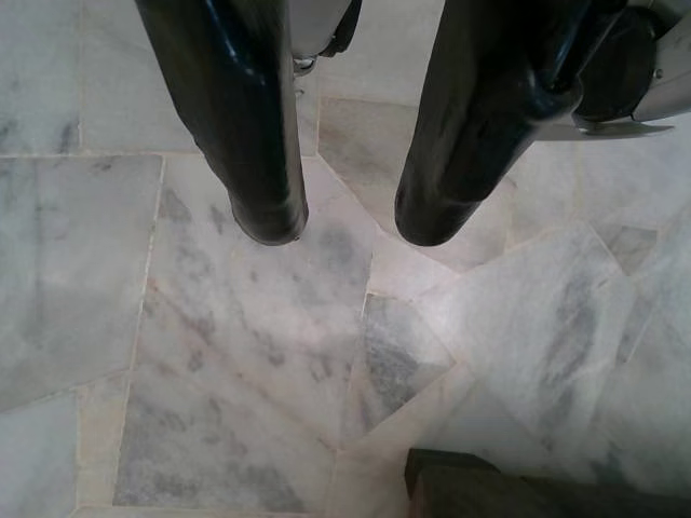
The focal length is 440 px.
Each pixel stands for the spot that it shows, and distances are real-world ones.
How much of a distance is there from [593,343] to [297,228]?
75.6cm

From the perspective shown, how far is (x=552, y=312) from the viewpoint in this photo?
0.705 metres

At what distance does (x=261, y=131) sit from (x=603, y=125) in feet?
1.879

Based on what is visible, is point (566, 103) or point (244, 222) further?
point (244, 222)

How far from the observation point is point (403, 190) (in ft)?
0.320

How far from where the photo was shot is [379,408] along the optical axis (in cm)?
69.2

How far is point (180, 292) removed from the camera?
666 millimetres

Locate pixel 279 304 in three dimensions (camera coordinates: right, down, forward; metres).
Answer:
(-0.102, 0.077, 0.676)

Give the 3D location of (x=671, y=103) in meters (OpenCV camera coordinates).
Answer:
(0.206, -0.096, 0.276)

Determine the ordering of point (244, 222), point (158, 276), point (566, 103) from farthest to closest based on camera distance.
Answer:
point (158, 276), point (244, 222), point (566, 103)

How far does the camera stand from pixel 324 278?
2.227 feet

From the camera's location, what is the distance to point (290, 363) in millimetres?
679

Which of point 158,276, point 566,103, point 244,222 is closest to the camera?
point 566,103

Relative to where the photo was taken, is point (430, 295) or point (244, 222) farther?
point (430, 295)

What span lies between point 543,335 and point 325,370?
35.5cm

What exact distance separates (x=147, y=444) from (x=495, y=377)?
55.1cm

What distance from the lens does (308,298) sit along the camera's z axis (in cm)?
67.8

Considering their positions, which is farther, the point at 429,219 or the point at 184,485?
the point at 184,485

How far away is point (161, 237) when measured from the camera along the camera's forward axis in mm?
657

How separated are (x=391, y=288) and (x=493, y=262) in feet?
0.560

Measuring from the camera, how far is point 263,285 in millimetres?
674

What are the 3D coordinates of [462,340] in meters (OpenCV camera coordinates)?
(0.188, 0.137, 0.699)

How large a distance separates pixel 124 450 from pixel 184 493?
0.111m
